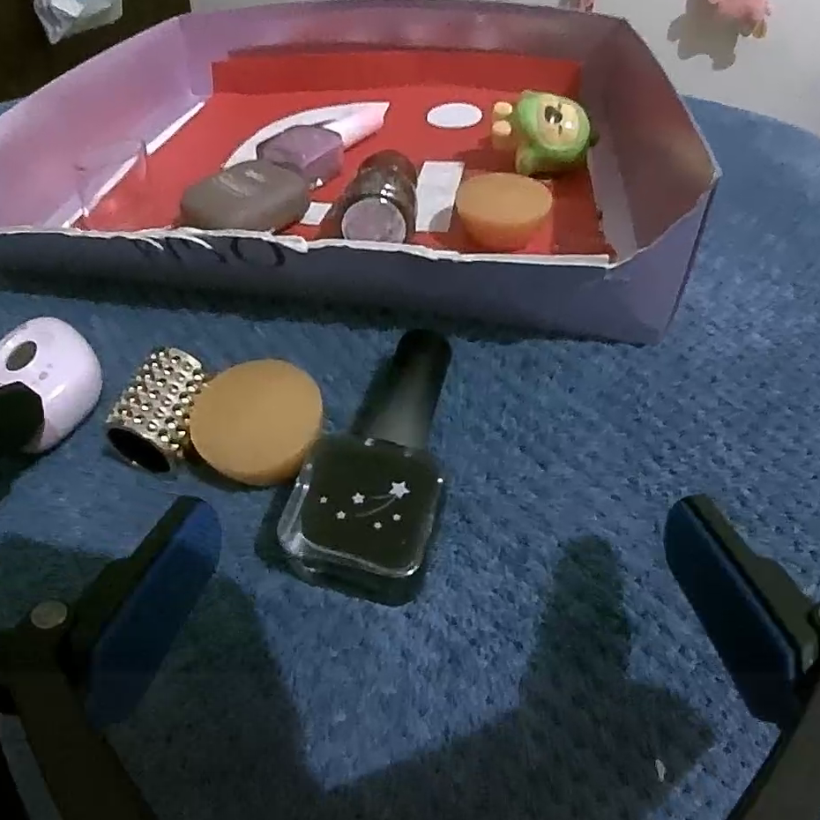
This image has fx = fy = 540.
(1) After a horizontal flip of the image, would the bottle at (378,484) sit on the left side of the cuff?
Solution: yes
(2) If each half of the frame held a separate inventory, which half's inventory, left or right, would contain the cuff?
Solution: left
